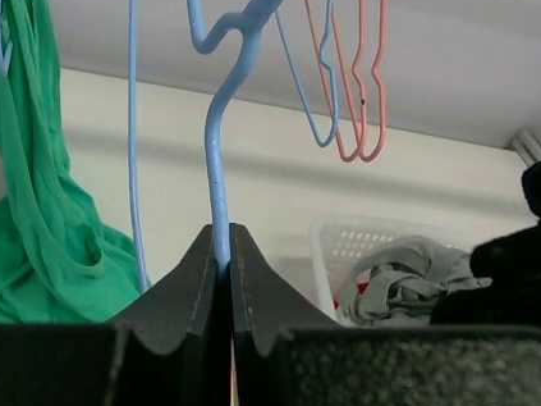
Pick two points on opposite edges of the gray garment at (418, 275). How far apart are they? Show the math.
Actual size ≈ 14.1 cm
Edge pixels: (350, 319), (458, 250)
Size in the image = √((458 - 350)² + (319 - 250)²) = 128 px
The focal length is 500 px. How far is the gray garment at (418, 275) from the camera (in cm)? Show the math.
Distance from the camera = focal length × actual size / size in the image = 500 × 14.1 / 128 = 55.1 cm
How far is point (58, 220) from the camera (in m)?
0.424
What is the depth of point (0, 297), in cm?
49.0
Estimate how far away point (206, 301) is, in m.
0.088
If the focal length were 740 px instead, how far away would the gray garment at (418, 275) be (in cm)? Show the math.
Distance from the camera = focal length × actual size / size in the image = 740 × 14.1 / 128 = 81.5 cm
